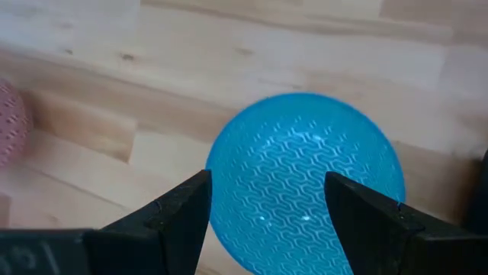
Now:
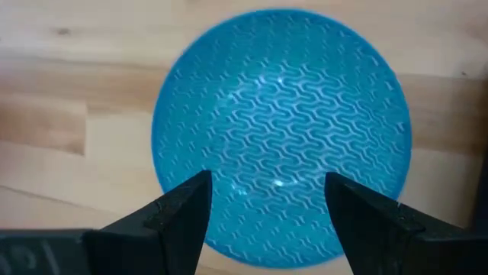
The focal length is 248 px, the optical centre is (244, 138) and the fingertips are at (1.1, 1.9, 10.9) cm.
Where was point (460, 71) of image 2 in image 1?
[452, 150]
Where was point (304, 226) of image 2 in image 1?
[311, 255]
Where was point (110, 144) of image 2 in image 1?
[152, 158]
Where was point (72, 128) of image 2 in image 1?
[121, 139]
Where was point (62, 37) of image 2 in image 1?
[126, 62]
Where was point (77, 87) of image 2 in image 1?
[131, 106]
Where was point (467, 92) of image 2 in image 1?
[454, 166]
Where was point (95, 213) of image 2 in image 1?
[122, 211]
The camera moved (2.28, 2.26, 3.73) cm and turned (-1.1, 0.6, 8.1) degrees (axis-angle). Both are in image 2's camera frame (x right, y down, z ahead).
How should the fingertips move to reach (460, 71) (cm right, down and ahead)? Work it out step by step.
Match in image 1: (452, 150)
Lens distortion: small
Corrected for the turn = (452, 150) rotated by (1.1, -0.6, -8.1) degrees = (447, 116)
Parallax in y = 116 - 71 = 45 px
Pixels from centre = 116 - 138 = -22 px
Depth = (focal length × move down - pixels from centre × move ahead) / parallax = (248 × 2.26 - (-22) × 3.73) / 45 = (560.48 - (-82.06)) / 45 = 642.54 / 45 = 14.3 cm
Right of the camera = (x - centre x) × depth / focal length = (460 - 244) × 14.3 / 248 = 12.5 cm
Down from the camera = (y - centre y) × depth / focal length = (71 - 138) × 14.3 / 248 = -3.9 cm
From the fingertips = (right, down, depth) - fingertips = (12.5, -3.9, 14.3) - (1.1, 1.9, 10.9) = (11.4, -5.8, 3.4) cm
Would closing now pinch that exact spot? no
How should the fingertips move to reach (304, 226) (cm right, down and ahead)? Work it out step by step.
Match in image 1: (311, 255)
Lens distortion: small
Corrected for the turn = (311, 255) rotated by (1.1, -0.6, -8.1) degrees = (323, 239)
Parallax in x = 323 - 304 = 19 px
Pixels from centre = 323 - 244 = 79 px
Depth = (focal length × move right - pixels from centre × move ahead) / parallax = (248 × 2.28 - 79 × 3.73) / 19 = (565.44 - 294.67) / 19 = 270.77 / 19 = 14.3 cm
Right of the camera = (x - centre x) × depth / focal length = (304 - 244) × 14.3 / 248 = 3.5 cm
Down from the camera = (y - centre y) × depth / focal length = (226 - 138) × 14.3 / 248 = 5.1 cm
From the fingertips = (right, down, depth) - fingertips = (3.5, 5.1, 14.3) - (1.1, 1.9, 10.9) = (2.4, 3.2, 3.4) cm
Would closing now pinch that exact spot? no
